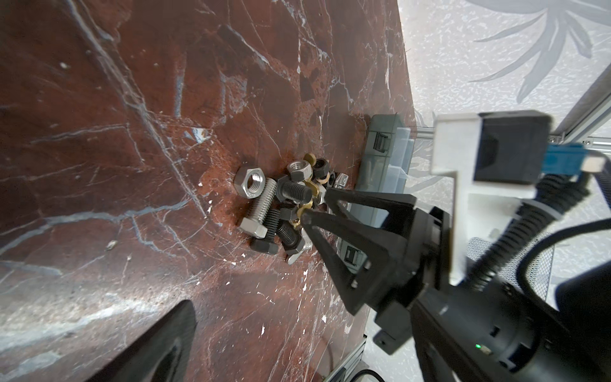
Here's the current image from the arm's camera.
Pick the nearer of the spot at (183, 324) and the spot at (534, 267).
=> The spot at (183, 324)
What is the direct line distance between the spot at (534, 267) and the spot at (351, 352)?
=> About 53.6 centimetres
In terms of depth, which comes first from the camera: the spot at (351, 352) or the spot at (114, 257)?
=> The spot at (114, 257)
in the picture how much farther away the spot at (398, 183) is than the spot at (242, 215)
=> About 27.7 centimetres
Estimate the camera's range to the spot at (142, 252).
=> About 13.2 centimetres
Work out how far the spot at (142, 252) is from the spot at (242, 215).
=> About 7.7 centimetres
